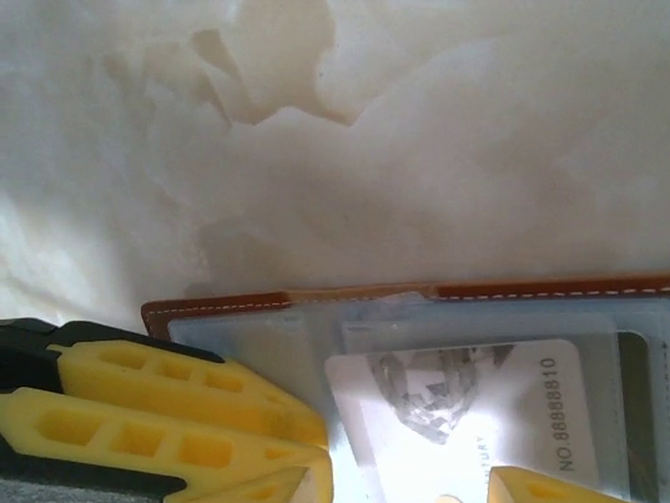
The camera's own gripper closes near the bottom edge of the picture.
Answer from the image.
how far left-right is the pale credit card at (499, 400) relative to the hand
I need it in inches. 0.8 to the right
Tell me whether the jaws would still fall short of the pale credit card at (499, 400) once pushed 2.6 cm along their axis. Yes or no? No.
